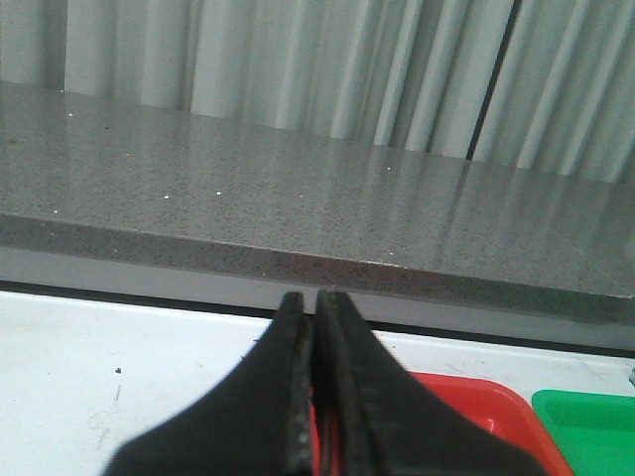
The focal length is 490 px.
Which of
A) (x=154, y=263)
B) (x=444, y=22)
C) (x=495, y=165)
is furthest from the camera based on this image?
(x=495, y=165)

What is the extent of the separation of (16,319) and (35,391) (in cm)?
11.6

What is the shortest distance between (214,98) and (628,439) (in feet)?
3.24

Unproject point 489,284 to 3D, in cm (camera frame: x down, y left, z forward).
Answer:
(8.4, -21.0, 60.0)

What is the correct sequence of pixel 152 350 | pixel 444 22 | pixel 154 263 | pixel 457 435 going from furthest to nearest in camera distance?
pixel 444 22
pixel 154 263
pixel 152 350
pixel 457 435

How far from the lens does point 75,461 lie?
383mm

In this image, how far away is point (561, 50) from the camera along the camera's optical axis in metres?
1.15

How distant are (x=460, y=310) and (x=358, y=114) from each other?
693mm

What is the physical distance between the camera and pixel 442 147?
4.068 feet

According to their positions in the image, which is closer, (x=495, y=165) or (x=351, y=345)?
(x=351, y=345)

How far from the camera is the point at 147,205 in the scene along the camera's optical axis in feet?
2.03

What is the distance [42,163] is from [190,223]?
0.862 ft

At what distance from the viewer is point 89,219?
1.815 ft

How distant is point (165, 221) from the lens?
58.6 centimetres

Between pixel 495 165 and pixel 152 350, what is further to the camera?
pixel 495 165

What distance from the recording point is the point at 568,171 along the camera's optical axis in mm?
1267

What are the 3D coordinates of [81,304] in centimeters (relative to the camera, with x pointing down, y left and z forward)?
(10.2, 27.2, 56.4)

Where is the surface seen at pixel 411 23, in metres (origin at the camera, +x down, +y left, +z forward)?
(-0.435, -0.209, 1.104)

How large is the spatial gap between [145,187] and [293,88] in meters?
0.57

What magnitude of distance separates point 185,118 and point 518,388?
86.5 cm

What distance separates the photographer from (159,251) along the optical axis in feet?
1.84

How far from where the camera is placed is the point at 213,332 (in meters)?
0.56

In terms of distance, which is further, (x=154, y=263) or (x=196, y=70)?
(x=196, y=70)
